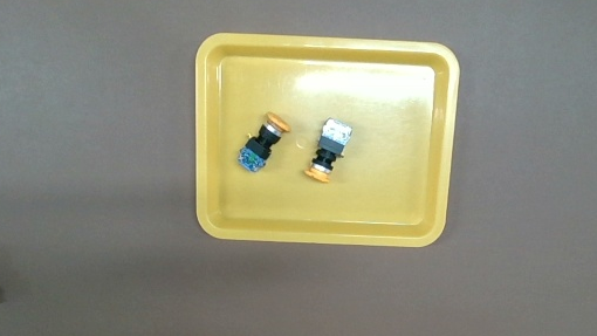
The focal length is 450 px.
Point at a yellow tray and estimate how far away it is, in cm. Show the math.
Position in the image: (391, 89)
Edge pixels: (197, 135), (452, 145)
Size in the image = √((452 - 197)² + (145 - 135)²) = 255 px
Physical size ≈ 33.2 cm
Distance = focal length × physical size / size in the image = 450 × 33.2 / 255 = 58.6 cm
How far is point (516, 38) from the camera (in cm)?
58.4
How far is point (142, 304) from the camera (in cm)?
65.9
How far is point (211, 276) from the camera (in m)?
0.650
